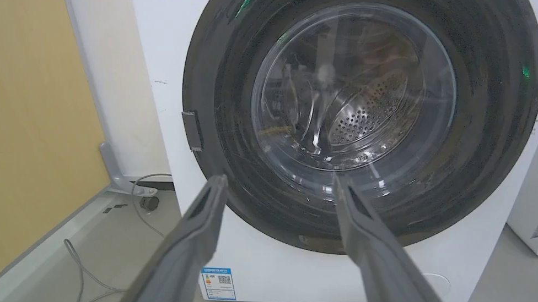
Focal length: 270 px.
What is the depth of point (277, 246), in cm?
53.4
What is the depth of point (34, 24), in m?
0.704
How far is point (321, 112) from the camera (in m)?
0.445
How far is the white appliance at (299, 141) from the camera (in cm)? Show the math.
True span ≈ 59.1 cm
Endpoints: (164, 141), (537, 141)
Apparent span = 537 - 164 = 373 px
Depth = focal length * true span / apparent span = 270 * 59.1 / 373 = 42.8 cm
